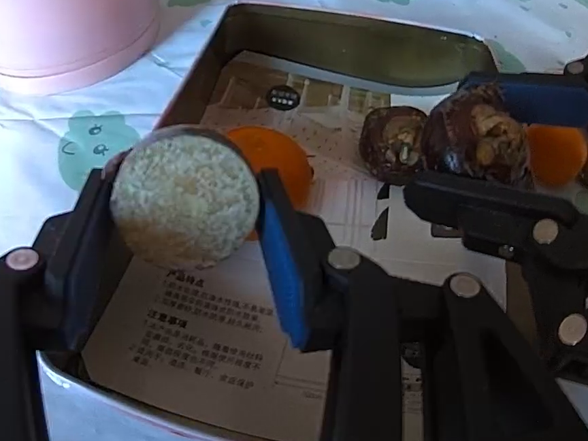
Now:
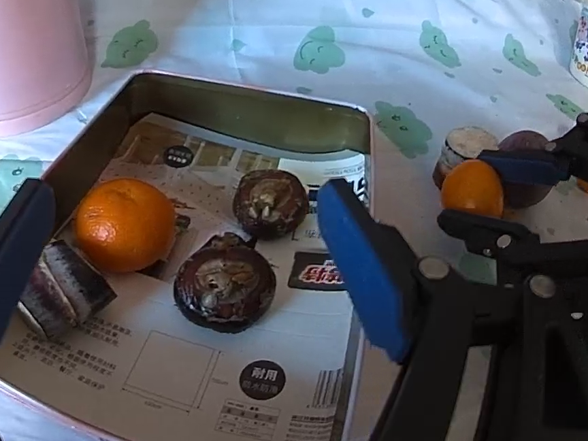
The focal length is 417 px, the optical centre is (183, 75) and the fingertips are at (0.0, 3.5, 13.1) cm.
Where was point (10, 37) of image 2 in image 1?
out of view
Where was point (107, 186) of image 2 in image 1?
[235, 133]
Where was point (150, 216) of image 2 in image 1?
[286, 164]
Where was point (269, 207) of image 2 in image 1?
[407, 148]
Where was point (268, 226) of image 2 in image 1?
[406, 170]
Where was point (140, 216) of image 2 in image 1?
[275, 165]
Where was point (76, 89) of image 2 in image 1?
[149, 30]
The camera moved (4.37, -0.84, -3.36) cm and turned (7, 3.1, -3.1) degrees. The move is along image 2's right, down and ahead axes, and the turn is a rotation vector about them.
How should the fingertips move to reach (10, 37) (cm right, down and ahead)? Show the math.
Same point in image 1: out of view, so can't triangulate
Depth by eye ≈ 26.1 cm
Right of the camera ≈ -11.6 cm
Down from the camera ≈ -2.5 cm
Offset = (right, down, depth) - fingertips = (-11.6, -2.5, 26.1) - (0.0, 3.5, 13.1) = (-11.6, -6.0, 13.0) cm
Between the fingers? no
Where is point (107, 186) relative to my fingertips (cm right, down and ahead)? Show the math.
Same point in image 1: (235, 133)
Lens distortion: small
Corrected for the turn = (235, 133) rotated by (-7, -3.1, 3.1) degrees = (209, 188)
Parallax in x = 209 - 107 = 102 px
Pixels from centre = 209 - 183 = 26 px
Depth = (focal length · move right - pixels from centre · move ahead) / parallax = (417 · 4.37 - 26 · (-3.36)) / 102 = (1822.29 - (-87.36)) / 102 = 1909.65 / 102 = 18.7 cm
Right of the camera ≈ -3.6 cm
Down from the camera ≈ 5.2 cm
Offset = (right, down, depth) - fingertips = (-3.6, 5.2, 18.7) - (0.0, 3.5, 13.1) = (-3.6, 1.7, 5.6) cm
Between the fingers? no
